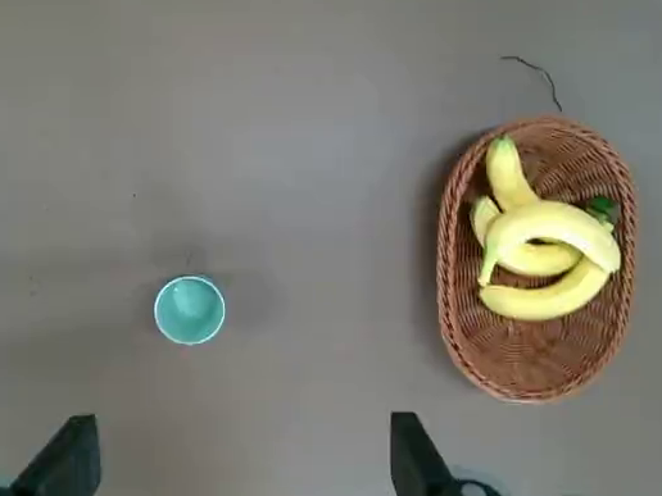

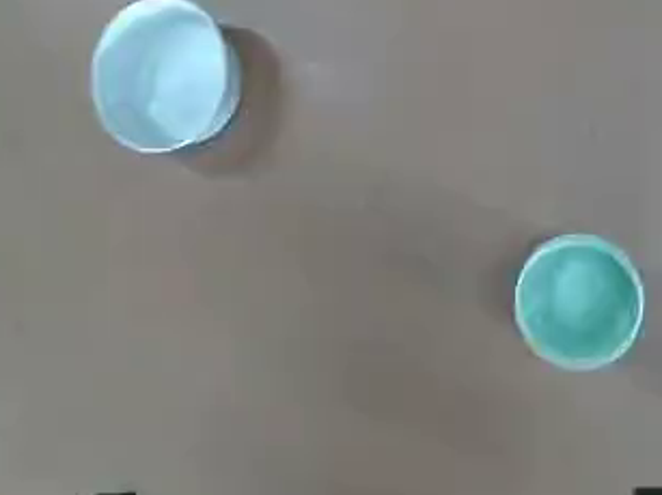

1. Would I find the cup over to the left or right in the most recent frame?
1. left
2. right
2. right
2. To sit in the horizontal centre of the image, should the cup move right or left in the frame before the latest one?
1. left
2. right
2. right
